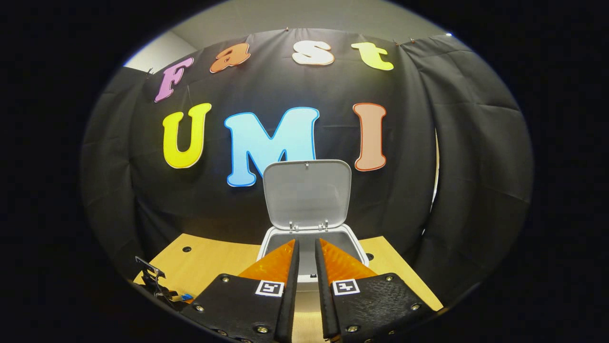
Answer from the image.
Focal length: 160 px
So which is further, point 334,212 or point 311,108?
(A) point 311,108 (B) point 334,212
(A)
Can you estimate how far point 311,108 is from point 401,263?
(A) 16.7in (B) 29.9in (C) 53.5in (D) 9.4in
(B)
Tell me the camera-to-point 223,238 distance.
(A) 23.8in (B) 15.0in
(A)
